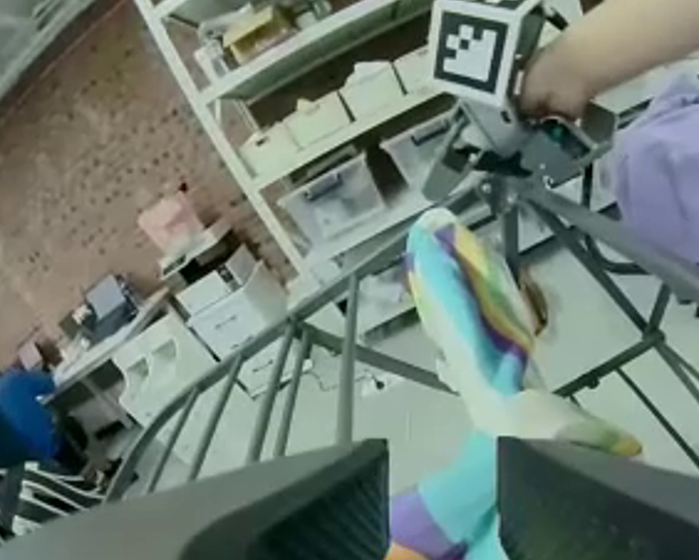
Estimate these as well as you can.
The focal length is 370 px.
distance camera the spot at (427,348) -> The depth is 5.7 feet.
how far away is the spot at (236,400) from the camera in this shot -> It's about 6.9 feet away.
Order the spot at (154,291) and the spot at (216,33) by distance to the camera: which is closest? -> That would be the spot at (216,33).
